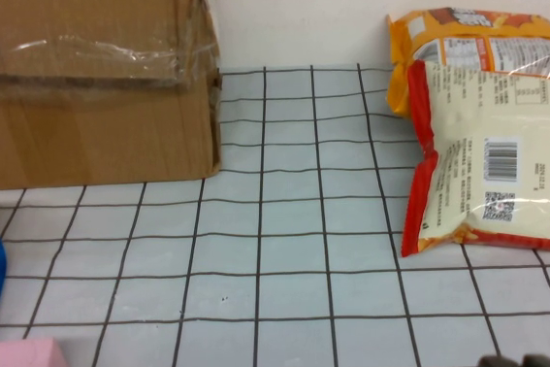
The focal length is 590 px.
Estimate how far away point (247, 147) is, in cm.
52.2
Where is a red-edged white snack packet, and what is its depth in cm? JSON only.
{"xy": [505, 175], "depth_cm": 39.5}
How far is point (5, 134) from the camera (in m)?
0.441
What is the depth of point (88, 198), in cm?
47.4
